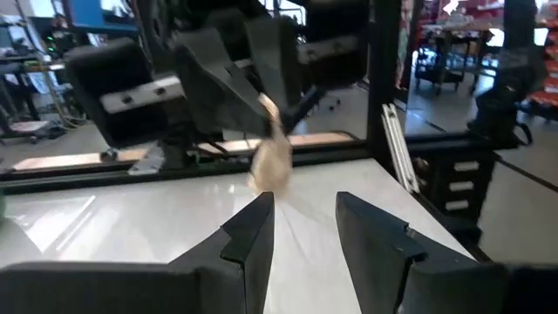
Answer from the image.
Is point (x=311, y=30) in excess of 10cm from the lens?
yep
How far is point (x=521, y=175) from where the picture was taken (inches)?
72.4
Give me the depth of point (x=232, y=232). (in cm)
7.2
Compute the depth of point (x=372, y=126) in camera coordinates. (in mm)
480
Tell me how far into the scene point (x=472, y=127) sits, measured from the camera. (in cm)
55.0
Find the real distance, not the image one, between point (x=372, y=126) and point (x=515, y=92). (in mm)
259
